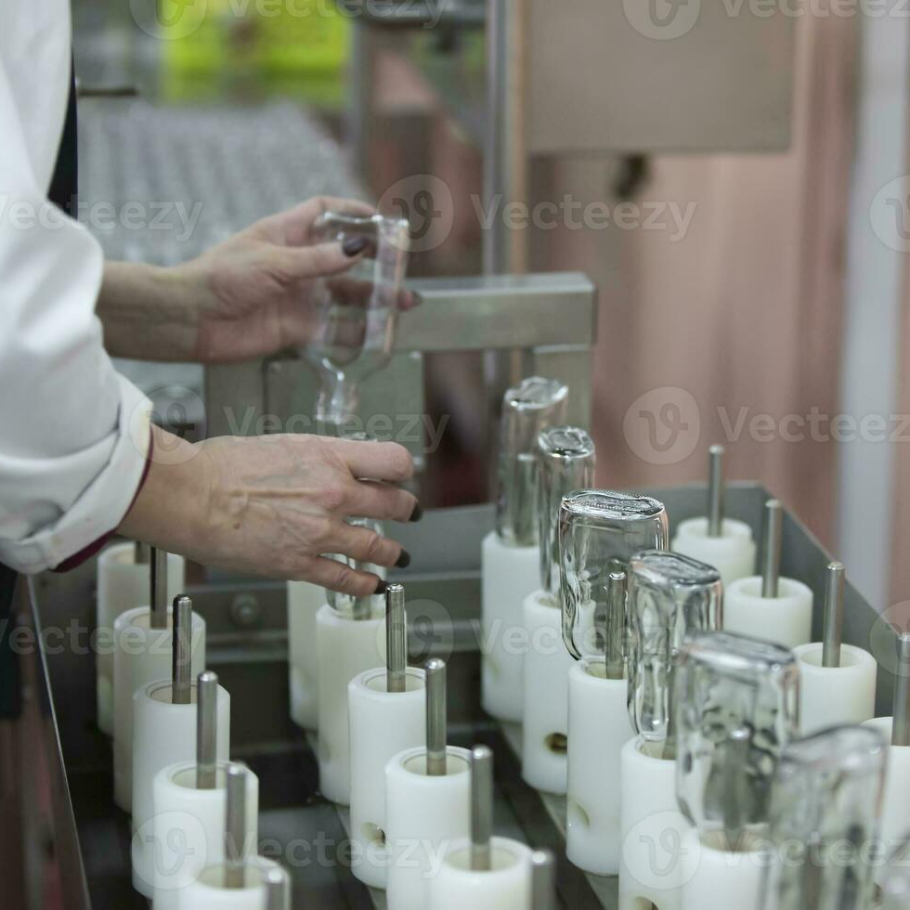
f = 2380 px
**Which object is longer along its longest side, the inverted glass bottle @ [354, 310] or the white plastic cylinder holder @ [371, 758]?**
The inverted glass bottle.

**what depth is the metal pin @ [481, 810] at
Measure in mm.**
Around 1056 mm.

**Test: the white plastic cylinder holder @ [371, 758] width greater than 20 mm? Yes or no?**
Yes.

